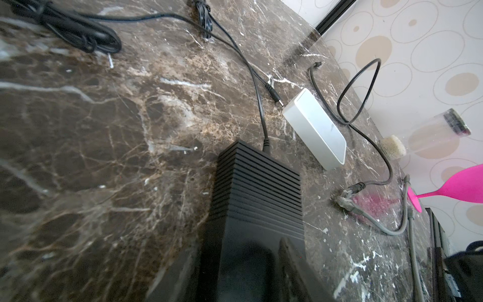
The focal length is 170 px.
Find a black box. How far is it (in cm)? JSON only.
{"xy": [257, 188], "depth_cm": 11.0}
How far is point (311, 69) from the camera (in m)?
0.372
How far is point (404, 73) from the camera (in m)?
0.557
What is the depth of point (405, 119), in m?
0.565
